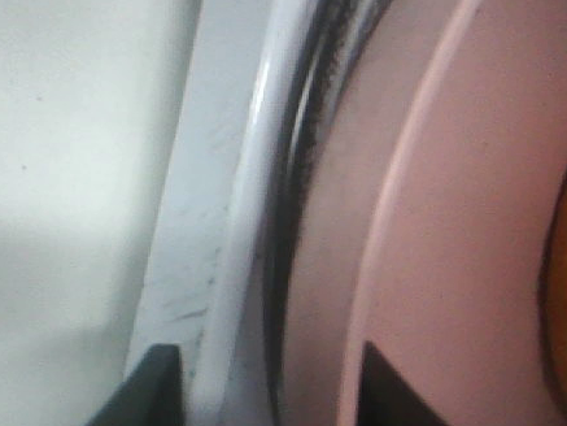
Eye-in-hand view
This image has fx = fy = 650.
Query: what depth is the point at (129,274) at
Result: About 167 millimeters.
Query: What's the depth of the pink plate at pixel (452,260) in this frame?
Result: About 157 millimeters.
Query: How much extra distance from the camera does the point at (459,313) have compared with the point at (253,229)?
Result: About 36 millimeters.
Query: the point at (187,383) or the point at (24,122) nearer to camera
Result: The point at (187,383).
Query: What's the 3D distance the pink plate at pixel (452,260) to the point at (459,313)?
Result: About 14 millimeters.
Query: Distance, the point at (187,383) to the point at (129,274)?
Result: About 50 millimeters.
